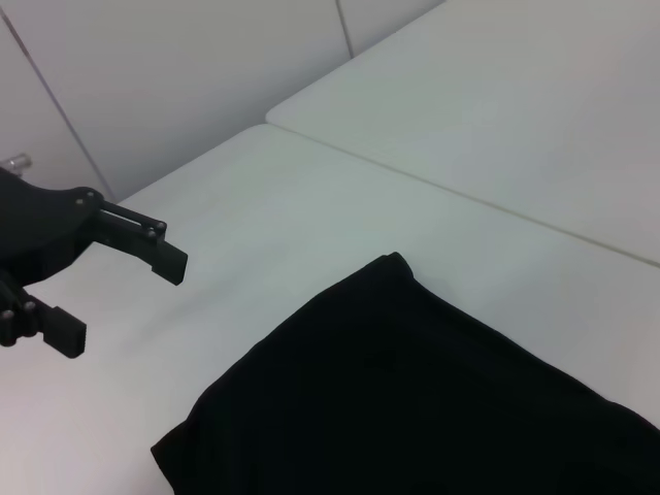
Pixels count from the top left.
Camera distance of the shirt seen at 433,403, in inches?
Looks like 15.5 inches.

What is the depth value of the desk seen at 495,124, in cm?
Roughly 63.6 centimeters from the viewpoint.

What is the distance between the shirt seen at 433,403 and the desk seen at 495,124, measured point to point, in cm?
Best guess: 34.6 centimeters.

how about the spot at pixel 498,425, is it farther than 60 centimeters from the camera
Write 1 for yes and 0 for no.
0

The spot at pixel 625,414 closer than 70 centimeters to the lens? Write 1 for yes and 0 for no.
1

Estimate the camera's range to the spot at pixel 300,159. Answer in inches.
It's about 27.8 inches away.

